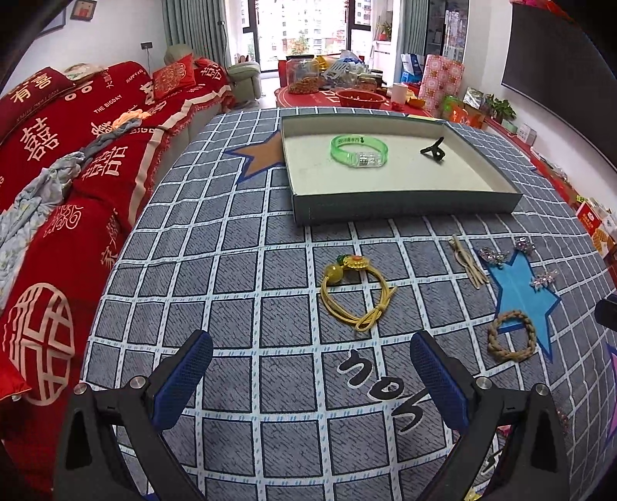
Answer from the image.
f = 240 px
Estimate the distance from the camera to the surface at (369, 121). Use m.
~0.321 m
Estimate the distance from the camera to the surface at (263, 272). Use m.
~0.180 m
Estimate the distance from the camera to the surface at (375, 90). Use m.
~0.918 m
Estimate the distance from the camera to the surface at (403, 315). Use m.
~0.157 m
Estimate the distance from the camera to the surface at (416, 215). Use m.
~0.215 m
Estimate the distance from the camera to the surface at (312, 386). Use m.
~0.130 m
distance from camera to the surface at (210, 342), in m?
~0.104 m
